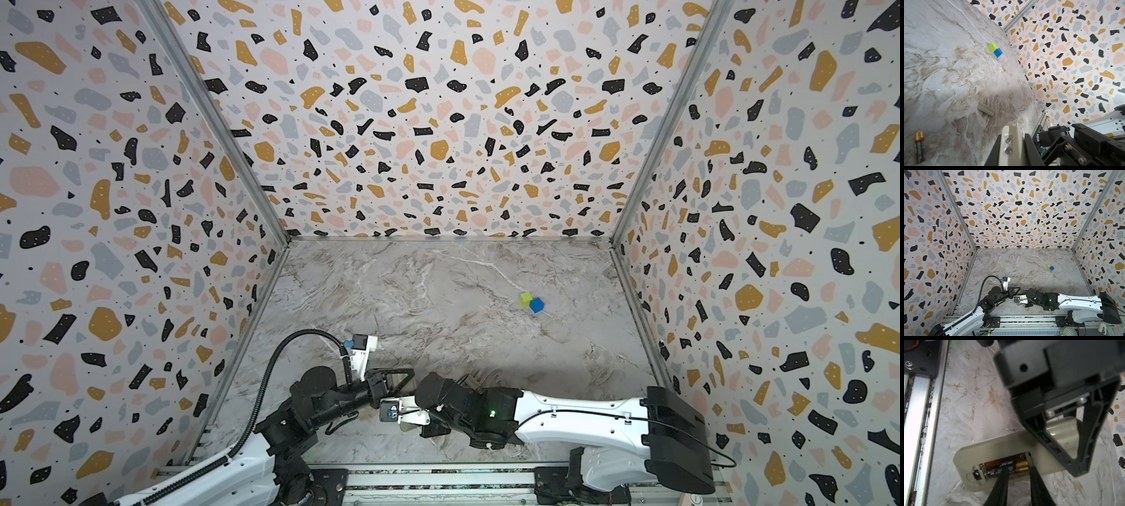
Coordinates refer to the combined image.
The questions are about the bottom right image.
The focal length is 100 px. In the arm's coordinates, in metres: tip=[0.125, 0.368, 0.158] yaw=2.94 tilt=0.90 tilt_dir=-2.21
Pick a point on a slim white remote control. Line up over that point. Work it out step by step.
Slim white remote control: at (996, 448)
Spot straight below the gripper: (1015, 470)
Gap right in the image ≈ -0.020 m
Gap up in the image ≈ 0.020 m
Image right, in the arm's axes = (cos(yaw), sin(yaw)) = (cos(2.94), sin(2.94)) = (-0.980, 0.200)
Image up, in the arm's axes = (-sin(yaw), cos(yaw)) = (-0.200, -0.980)
Move = gap right · image right + gap up · image up = -0.020 · (-0.980, 0.200) + 0.020 · (-0.200, -0.980) = (0.016, -0.024) m
Target = tip + move = (0.125, 0.368) + (0.016, -0.024) = (0.141, 0.344) m
Distance to move = √(0.016² + (-0.024)²) = 0.029 m
Lined up before moving (within 0.02 m)? 0.029 ≥ 0.02, so no
